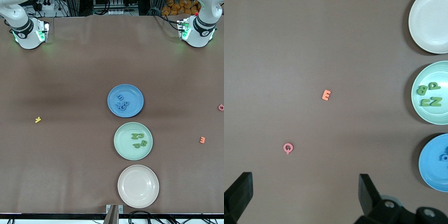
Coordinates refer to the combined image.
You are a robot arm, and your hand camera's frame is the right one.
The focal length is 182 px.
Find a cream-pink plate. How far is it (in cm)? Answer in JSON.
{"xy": [439, 25], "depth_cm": 55.8}
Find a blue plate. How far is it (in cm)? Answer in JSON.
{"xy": [429, 163], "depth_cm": 60.1}
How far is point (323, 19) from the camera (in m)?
0.58
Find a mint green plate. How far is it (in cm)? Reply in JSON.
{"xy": [447, 70], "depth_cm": 56.4}
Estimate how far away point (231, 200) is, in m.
0.12
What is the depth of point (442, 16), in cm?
55.4
